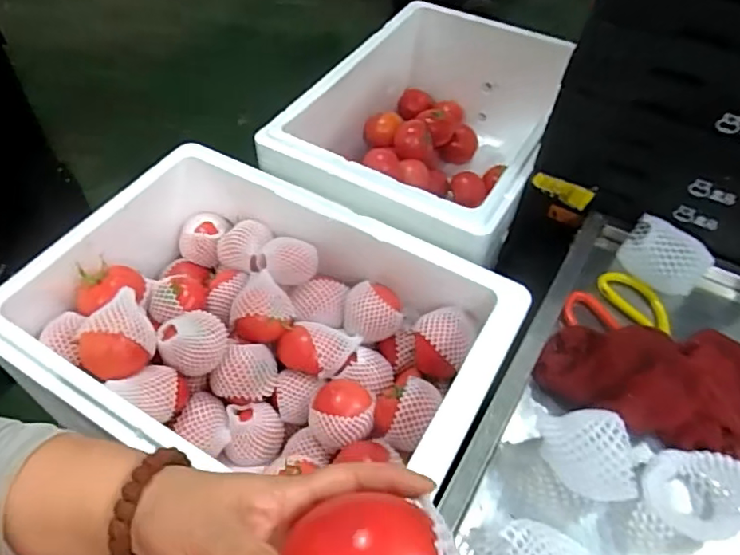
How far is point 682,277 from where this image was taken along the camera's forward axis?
2.090 ft

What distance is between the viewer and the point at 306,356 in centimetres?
67.0

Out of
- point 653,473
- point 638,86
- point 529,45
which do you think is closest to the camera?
point 653,473

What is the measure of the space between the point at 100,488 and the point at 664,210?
0.642 m

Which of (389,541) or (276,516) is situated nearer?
(389,541)

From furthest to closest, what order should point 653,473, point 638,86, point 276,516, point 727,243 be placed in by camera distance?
point 727,243, point 638,86, point 653,473, point 276,516

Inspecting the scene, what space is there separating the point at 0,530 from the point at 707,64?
26.15 inches

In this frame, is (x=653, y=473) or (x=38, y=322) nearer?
(x=653, y=473)

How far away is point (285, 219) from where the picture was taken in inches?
28.98

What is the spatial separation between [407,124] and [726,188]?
52.2 cm

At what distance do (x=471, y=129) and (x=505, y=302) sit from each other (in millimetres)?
585

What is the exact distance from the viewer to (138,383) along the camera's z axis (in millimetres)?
588

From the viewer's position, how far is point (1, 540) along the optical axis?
28.7 cm

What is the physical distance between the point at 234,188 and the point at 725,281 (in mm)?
608

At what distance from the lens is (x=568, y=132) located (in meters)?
0.664

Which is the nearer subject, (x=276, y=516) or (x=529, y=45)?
(x=276, y=516)

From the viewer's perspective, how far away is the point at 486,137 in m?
1.148

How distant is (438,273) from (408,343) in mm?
105

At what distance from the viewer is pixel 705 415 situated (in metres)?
0.518

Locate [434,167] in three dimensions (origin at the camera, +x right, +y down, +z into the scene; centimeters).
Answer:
(11.6, -20.0, 101.6)

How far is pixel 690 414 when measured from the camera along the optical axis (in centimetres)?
52.3

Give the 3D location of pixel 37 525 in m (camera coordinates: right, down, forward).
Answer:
(-0.174, 0.129, 0.286)

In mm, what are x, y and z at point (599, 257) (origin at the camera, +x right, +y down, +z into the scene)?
(291, -25, 715)
